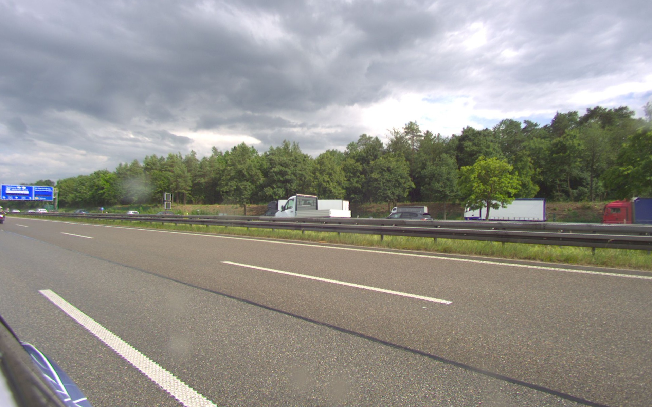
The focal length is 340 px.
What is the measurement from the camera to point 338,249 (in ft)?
39.0

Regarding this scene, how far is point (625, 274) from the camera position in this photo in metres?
6.76

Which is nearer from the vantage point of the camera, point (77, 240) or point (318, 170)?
point (77, 240)

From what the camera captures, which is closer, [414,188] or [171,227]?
[171,227]

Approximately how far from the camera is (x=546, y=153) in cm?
6255

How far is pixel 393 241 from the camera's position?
11693 mm

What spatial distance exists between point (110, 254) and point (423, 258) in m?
9.68

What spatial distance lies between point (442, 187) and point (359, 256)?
160 ft

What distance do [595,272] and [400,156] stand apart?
62662 millimetres

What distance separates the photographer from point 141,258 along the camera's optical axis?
9807 millimetres

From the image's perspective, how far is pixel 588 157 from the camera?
60018mm

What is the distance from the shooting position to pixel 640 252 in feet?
27.7

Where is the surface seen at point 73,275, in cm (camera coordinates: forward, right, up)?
(744, -544, -156)

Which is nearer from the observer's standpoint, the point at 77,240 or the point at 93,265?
the point at 93,265

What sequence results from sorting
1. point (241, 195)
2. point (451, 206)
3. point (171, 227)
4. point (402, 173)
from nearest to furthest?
point (171, 227) < point (402, 173) < point (451, 206) < point (241, 195)

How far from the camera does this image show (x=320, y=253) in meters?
10.2

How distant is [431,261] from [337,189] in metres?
58.2

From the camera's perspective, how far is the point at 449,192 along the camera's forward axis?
180 feet

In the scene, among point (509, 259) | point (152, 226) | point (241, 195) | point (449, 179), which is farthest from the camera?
point (241, 195)

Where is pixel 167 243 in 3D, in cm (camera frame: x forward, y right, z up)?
(1411, -638, -168)

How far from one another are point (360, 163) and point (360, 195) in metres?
7.57

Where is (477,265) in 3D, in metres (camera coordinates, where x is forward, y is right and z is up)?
(8.02, 3.70, -1.44)

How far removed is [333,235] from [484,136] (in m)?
58.9
